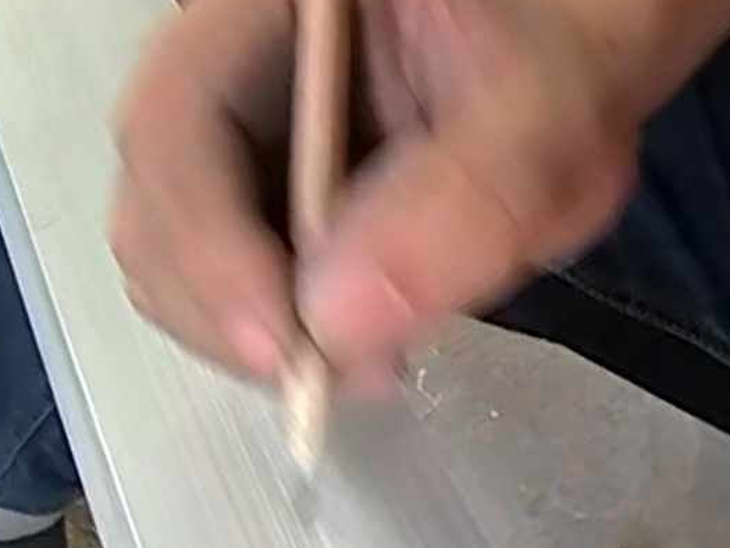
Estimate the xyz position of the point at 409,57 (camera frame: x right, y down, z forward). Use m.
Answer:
(0.007, -0.036, 0.172)

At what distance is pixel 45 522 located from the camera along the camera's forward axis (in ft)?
2.048

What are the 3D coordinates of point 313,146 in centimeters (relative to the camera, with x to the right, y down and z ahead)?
(-0.8, -2.0, 15.9)

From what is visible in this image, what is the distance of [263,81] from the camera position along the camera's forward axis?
156 mm

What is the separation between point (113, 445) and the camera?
0.740ft

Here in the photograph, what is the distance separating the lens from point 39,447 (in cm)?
56.3

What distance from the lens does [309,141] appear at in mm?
159

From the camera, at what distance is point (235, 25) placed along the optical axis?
0.157m

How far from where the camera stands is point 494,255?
0.504ft

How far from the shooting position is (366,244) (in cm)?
15.2

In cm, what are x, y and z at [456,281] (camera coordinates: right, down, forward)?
(1.3, 0.1, 15.4)

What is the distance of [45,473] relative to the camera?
1.888ft
